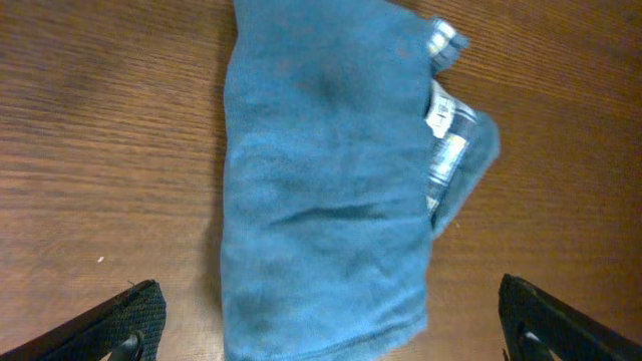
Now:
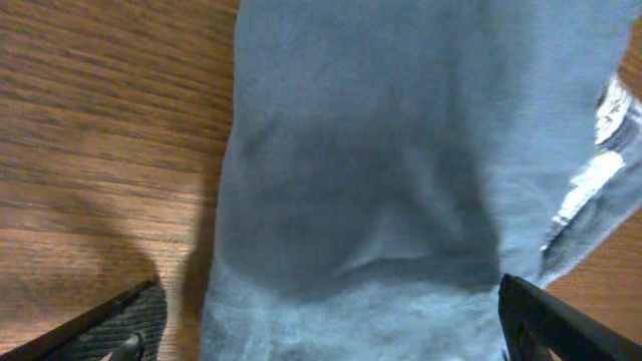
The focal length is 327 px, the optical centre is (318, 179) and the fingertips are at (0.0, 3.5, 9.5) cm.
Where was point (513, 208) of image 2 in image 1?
[391, 174]
